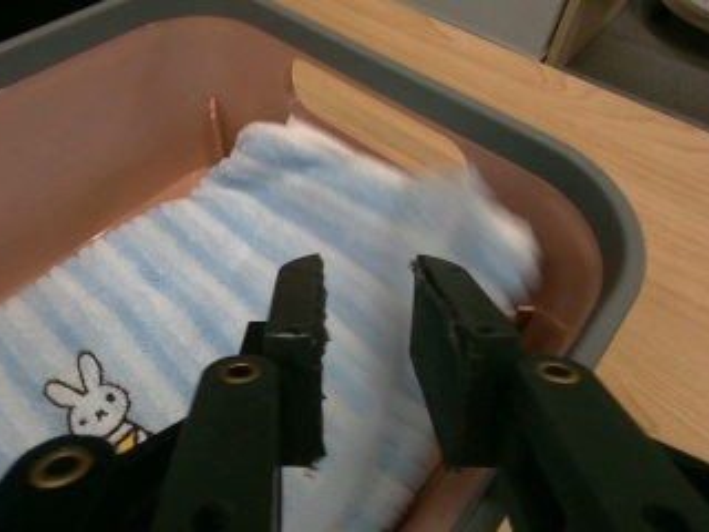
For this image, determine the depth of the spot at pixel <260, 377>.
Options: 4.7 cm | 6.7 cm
6.7 cm
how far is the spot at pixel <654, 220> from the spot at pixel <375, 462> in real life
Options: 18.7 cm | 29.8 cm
18.7 cm
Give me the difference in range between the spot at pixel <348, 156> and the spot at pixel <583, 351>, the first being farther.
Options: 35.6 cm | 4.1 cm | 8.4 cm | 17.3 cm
8.4 cm
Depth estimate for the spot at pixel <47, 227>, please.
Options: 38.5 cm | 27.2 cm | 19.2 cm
19.2 cm
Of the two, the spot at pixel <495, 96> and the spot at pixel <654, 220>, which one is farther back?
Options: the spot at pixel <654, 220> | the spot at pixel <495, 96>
the spot at pixel <495, 96>
